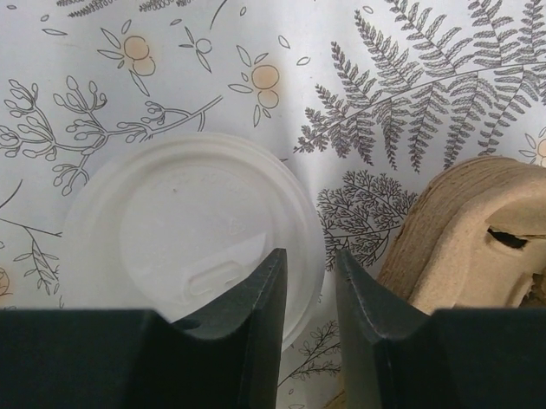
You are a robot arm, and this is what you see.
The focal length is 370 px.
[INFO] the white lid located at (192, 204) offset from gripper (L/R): Left: 5.8 centimeters
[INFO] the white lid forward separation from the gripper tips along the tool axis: 3.3 centimeters
